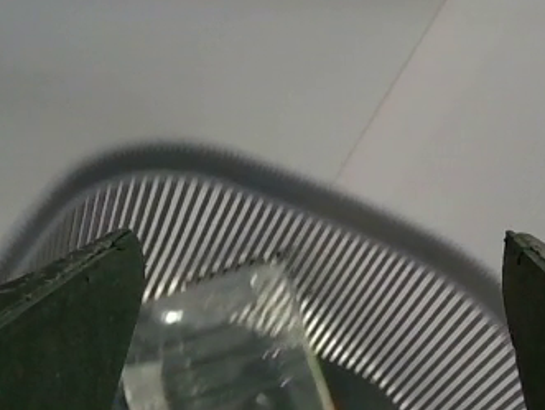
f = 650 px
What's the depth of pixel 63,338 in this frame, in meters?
About 0.115 meters.
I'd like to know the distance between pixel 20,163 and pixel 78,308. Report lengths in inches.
About 12.6 inches.
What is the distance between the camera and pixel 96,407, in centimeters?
About 12.9 centimeters.
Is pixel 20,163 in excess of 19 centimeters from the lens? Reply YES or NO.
YES.
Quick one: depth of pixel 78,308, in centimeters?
About 12.0 centimeters.
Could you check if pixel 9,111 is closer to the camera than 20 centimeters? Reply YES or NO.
NO.
